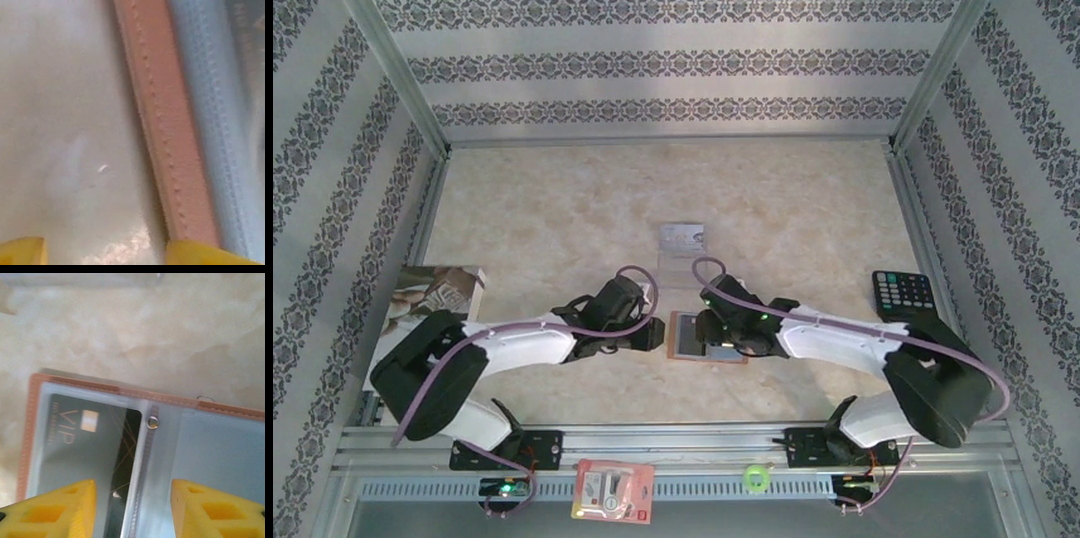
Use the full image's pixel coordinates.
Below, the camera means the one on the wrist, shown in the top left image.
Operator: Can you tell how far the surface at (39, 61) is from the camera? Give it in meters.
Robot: 0.11 m.
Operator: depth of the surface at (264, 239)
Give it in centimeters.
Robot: 13 cm.
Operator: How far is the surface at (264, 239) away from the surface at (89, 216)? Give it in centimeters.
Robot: 4 cm.
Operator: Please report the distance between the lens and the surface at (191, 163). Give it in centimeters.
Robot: 12 cm.
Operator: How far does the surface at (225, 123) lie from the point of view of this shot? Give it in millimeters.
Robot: 124 mm.
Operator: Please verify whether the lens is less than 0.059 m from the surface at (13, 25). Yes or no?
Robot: No.
